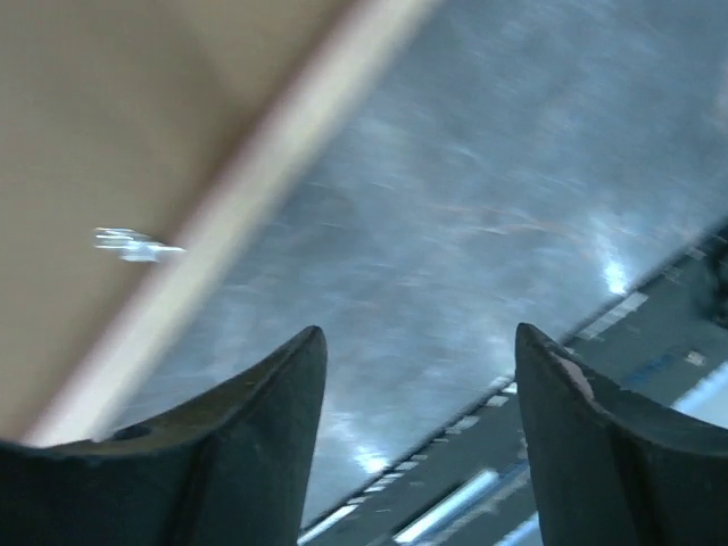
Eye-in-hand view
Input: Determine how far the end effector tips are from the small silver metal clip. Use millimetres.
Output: 107 millimeters
